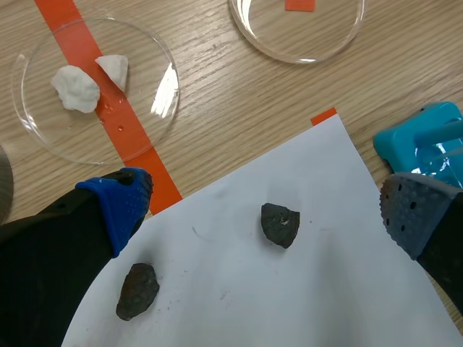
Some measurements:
spatial distance the white paper sheet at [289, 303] to the dark mineral at [280, 224]: 55mm
the dark mineral width: 23mm
depth to the dark mineral: 160mm
